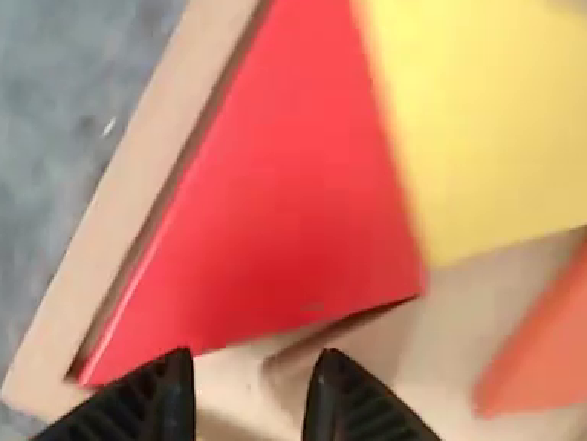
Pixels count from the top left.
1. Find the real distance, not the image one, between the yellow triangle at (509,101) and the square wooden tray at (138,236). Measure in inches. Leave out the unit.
2.7
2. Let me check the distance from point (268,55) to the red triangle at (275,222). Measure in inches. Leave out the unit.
1.1
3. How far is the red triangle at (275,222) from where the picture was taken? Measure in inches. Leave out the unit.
4.8
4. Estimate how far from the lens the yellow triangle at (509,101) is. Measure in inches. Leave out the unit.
4.8
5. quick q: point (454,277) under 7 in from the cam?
yes
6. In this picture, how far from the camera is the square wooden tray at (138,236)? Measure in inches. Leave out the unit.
4.8
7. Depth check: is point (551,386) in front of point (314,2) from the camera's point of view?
no
